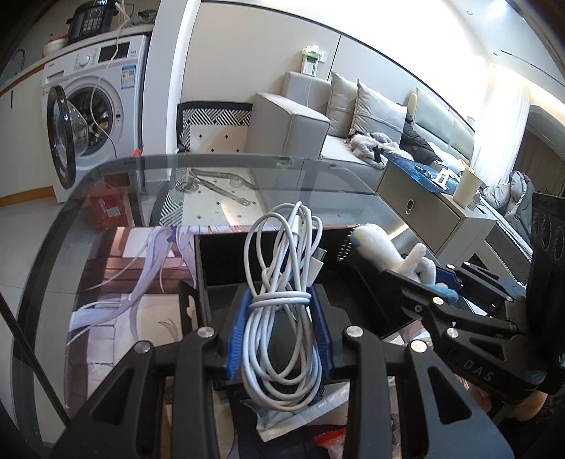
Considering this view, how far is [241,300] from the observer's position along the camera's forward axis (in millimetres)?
101

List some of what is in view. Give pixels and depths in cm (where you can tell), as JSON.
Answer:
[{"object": "grey sofa", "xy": [300, 120], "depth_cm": 77.9}, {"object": "printed mat", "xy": [117, 282], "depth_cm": 18.2}, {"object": "plush toy", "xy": [385, 250], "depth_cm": 14.7}, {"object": "black open box", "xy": [225, 257], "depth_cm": 18.8}, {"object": "coiled white cable", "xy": [283, 282]}, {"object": "cabinet", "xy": [423, 211], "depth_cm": 66.9}]

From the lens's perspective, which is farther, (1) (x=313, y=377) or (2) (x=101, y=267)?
(2) (x=101, y=267)

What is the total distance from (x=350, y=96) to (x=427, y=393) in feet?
5.05

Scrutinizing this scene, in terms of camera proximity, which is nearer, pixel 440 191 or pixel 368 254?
pixel 368 254

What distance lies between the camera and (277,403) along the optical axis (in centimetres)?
7.8

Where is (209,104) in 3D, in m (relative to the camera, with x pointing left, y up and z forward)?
(0.486, 0.882, 1.224)

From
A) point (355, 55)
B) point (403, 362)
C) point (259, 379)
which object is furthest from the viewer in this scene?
point (355, 55)

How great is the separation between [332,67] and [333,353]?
178.6cm

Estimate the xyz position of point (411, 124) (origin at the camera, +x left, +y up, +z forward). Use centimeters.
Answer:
(-122.3, 102.7, 156.6)

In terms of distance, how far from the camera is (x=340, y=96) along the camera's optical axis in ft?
3.90

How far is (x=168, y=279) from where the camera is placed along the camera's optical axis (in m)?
0.21

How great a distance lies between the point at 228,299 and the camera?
205 millimetres

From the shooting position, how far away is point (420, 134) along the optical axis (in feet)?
5.39

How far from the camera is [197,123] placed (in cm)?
128.5

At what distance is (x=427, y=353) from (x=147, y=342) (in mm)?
108

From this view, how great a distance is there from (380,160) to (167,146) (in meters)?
1.12

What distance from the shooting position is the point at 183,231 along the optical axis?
263 millimetres
